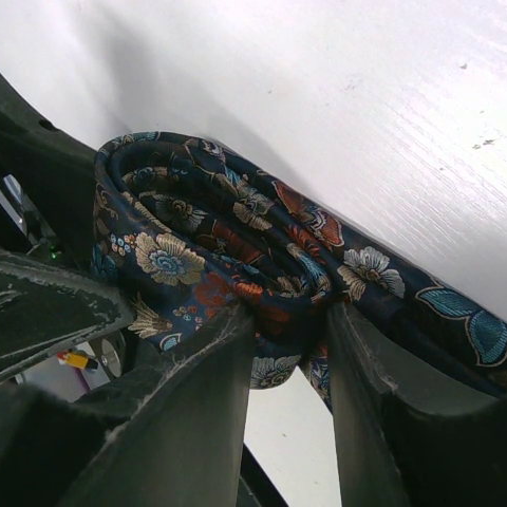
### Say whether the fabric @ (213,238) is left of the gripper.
Yes

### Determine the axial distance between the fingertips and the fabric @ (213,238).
0.034 metres or so.

